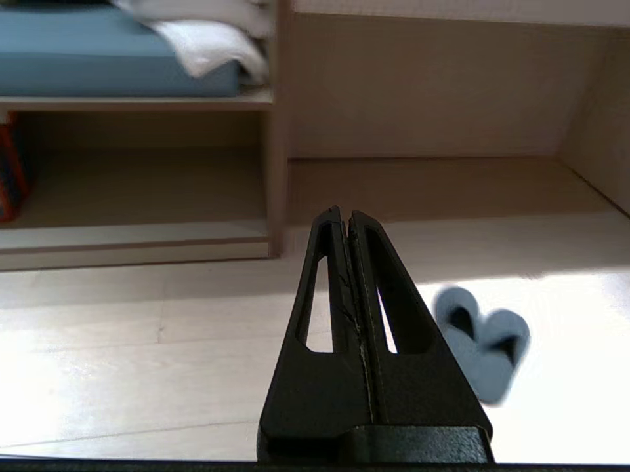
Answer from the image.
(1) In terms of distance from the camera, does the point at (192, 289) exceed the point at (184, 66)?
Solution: Yes.
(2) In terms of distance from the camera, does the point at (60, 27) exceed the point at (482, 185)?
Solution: No.
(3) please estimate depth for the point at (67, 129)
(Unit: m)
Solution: About 1.27 m.
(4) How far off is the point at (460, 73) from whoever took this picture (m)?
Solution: Its depth is about 1.41 m.
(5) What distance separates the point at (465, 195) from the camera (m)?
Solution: 1.41 m, roughly.
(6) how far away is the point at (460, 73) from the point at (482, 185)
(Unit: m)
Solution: It's about 0.39 m.
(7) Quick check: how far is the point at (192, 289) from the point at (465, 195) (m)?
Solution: roughly 0.92 m
